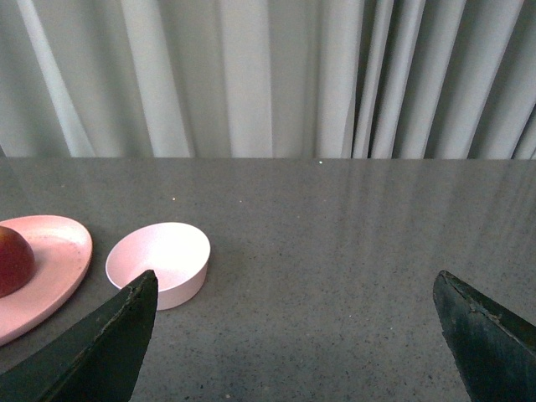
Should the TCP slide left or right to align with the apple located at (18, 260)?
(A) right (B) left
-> B
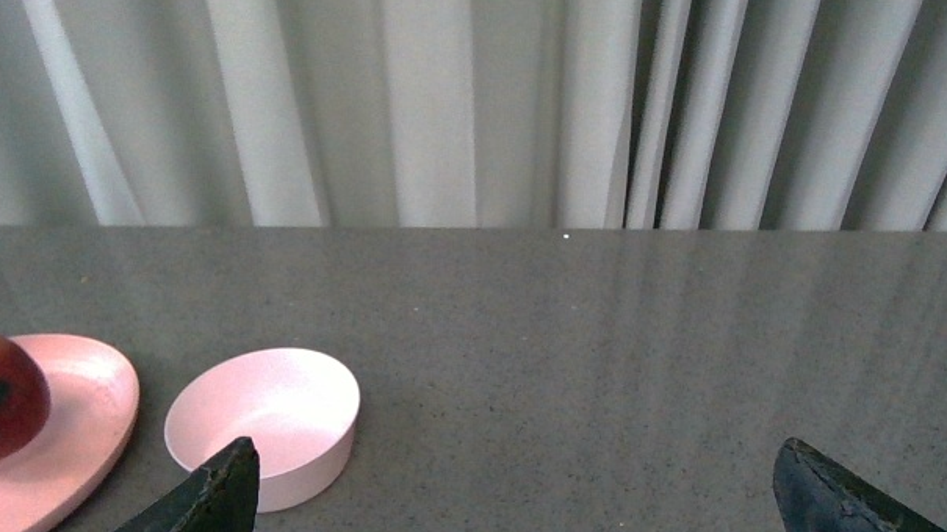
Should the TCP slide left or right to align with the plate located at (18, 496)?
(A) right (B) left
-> B
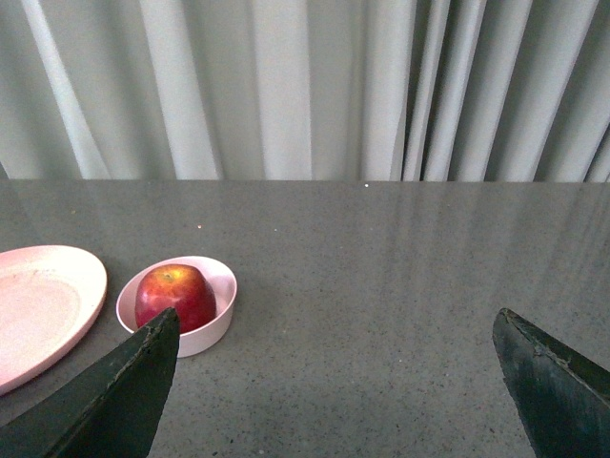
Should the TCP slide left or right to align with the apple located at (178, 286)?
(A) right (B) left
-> B
